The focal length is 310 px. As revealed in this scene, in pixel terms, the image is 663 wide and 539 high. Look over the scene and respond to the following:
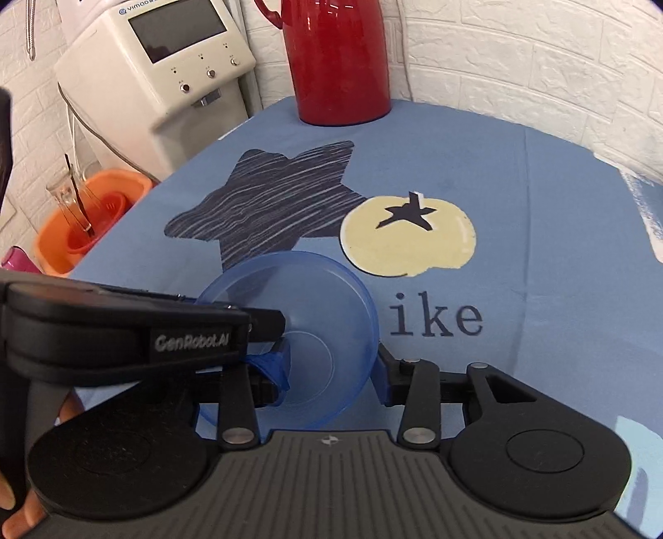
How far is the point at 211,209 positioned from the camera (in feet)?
0.95

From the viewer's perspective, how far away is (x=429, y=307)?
19.1 centimetres

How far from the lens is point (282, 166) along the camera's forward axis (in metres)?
0.33

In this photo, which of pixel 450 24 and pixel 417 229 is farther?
pixel 450 24

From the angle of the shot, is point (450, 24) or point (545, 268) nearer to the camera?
point (545, 268)

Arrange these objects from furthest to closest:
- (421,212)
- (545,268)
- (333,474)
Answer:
(421,212) → (545,268) → (333,474)

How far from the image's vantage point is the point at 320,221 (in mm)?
255

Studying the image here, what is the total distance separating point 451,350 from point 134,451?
0.552ft

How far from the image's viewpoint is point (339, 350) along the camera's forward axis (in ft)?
0.46

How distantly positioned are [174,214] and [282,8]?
0.30m

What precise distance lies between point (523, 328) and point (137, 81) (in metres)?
0.53

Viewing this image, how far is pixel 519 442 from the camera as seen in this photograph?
0.154 feet

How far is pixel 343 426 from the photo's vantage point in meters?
0.14

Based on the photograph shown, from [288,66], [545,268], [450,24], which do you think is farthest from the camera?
[288,66]

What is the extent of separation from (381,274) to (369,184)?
10.8 centimetres

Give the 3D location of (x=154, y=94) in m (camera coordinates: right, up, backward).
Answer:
(-0.254, 0.252, -0.337)

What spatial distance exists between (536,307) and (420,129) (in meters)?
0.27

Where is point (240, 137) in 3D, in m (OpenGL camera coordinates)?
(-0.128, 0.190, -0.398)

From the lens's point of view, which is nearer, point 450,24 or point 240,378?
point 240,378

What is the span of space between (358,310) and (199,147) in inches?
20.25

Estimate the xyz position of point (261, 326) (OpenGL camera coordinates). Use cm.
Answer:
(-2.9, -2.3, -12.8)

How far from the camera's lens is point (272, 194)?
291mm

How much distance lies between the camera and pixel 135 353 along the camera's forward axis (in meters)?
0.07
